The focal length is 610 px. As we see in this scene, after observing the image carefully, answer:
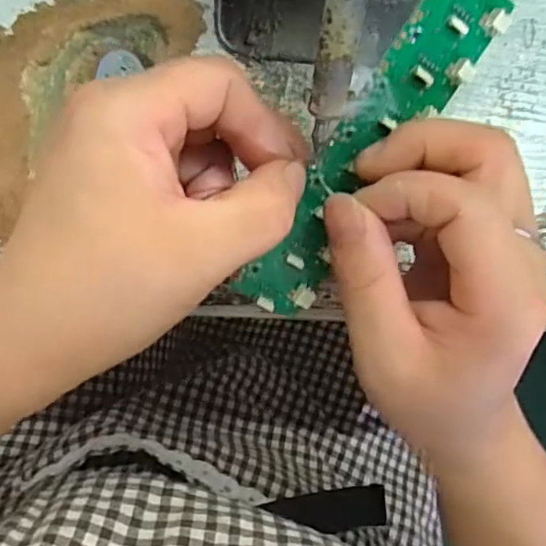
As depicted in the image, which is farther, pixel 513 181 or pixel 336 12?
pixel 513 181

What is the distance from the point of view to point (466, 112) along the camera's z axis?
0.942 ft

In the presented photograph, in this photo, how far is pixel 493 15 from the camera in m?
0.203

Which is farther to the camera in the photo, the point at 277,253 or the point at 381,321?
the point at 277,253

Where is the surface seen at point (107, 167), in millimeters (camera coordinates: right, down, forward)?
(-45, -29, 163)

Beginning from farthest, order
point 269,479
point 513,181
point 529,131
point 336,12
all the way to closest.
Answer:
point 269,479 > point 529,131 > point 513,181 > point 336,12

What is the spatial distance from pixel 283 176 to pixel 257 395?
11.68 inches

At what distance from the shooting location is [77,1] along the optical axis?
26.5cm

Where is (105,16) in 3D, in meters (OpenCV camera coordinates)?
(-0.075, -0.115, 0.267)

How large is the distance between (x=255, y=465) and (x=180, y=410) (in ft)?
0.245

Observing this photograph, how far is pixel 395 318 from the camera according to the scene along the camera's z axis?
197 mm

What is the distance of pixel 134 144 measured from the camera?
0.552ft

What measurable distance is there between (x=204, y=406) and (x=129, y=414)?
0.175 ft

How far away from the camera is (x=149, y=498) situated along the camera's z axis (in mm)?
258

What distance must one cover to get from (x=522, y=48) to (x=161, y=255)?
225 millimetres

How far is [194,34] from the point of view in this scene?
0.892ft

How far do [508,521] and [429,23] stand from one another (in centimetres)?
19.3

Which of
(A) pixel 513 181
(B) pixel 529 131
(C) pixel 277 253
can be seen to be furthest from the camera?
(B) pixel 529 131

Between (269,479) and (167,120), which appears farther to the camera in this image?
(269,479)

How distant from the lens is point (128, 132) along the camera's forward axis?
0.167 meters

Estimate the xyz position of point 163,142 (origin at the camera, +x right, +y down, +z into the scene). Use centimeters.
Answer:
(-3.2, -3.8, 17.3)

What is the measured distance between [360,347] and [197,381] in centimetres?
25.3

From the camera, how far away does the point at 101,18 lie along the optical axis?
0.267 meters
